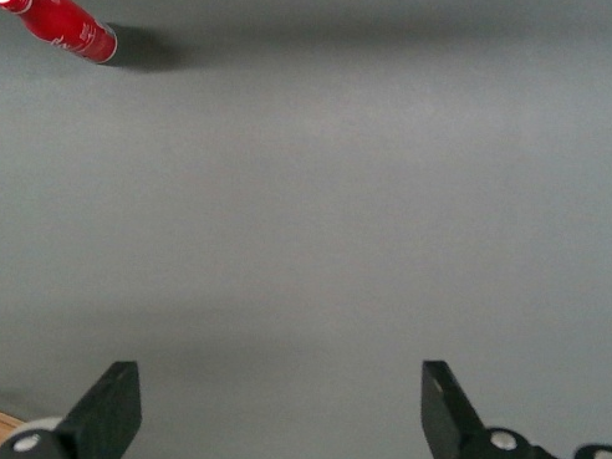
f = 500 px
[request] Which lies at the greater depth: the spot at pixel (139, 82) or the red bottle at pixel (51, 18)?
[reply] the spot at pixel (139, 82)
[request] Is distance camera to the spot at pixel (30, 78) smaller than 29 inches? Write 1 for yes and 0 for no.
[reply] 1
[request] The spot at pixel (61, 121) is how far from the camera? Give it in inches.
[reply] 22.1 inches
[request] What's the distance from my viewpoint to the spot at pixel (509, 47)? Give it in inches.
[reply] 22.1 inches
